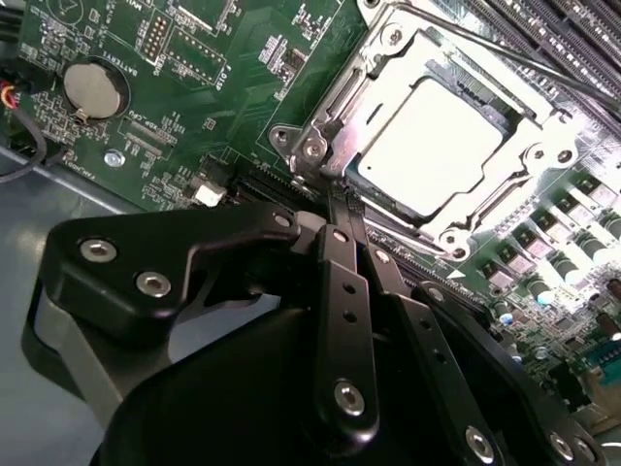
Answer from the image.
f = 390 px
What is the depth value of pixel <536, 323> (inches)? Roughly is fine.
Roughly 8 inches
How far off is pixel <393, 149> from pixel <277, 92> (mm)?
Roughly 47 millimetres
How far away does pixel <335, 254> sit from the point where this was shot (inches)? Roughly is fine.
Roughly 4 inches
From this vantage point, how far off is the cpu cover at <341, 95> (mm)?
Roughly 134 millimetres
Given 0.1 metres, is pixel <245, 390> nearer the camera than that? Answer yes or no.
Yes
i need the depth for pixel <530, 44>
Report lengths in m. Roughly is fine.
Roughly 0.13 metres
